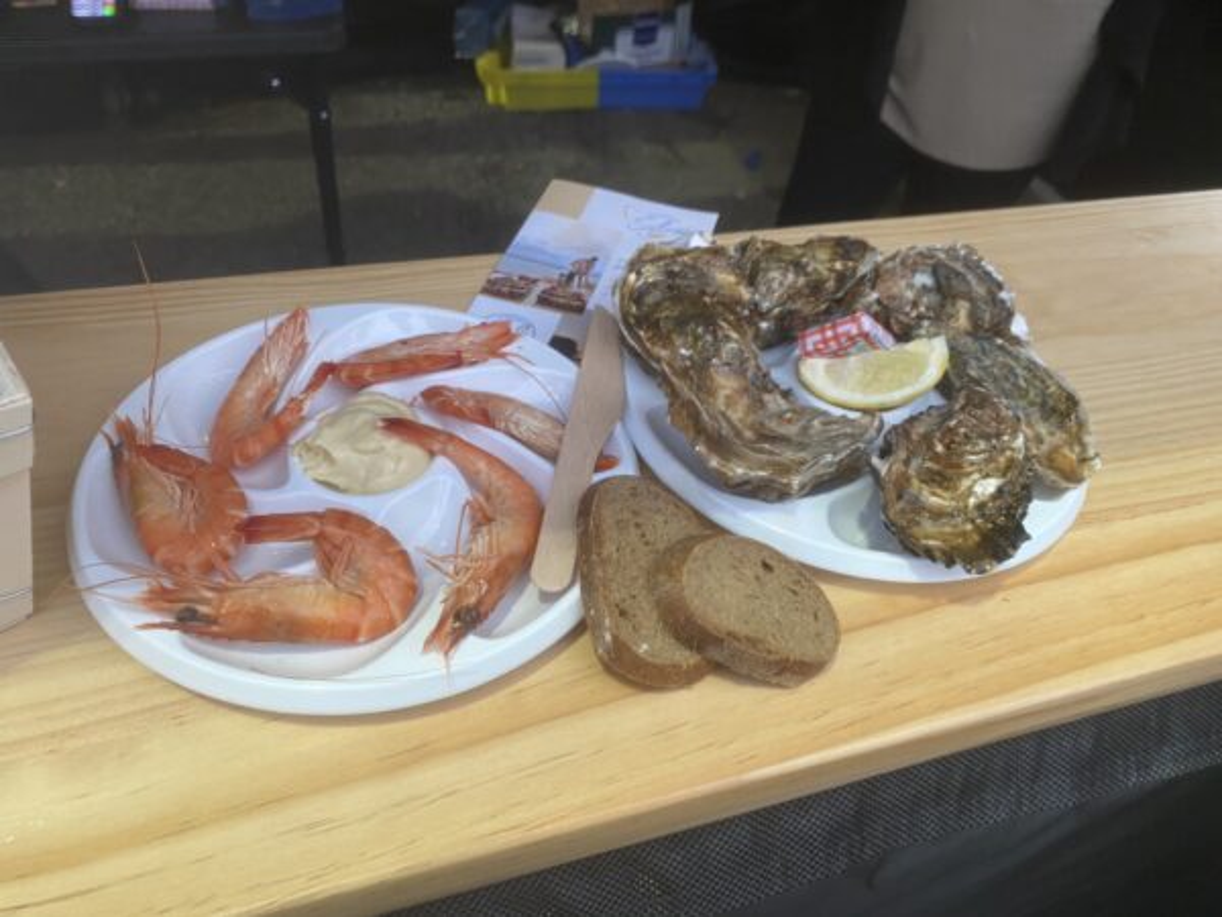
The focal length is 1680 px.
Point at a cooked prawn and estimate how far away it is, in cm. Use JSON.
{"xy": [300, 602], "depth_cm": 79.7}
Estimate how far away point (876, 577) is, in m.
0.865
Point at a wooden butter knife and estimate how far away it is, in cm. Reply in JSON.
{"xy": [581, 451], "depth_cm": 89.7}
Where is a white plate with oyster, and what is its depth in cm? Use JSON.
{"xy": [836, 457], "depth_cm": 87.3}
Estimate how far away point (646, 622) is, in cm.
82.0
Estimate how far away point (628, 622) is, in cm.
81.5
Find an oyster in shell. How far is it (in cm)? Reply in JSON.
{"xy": [730, 380], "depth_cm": 89.5}
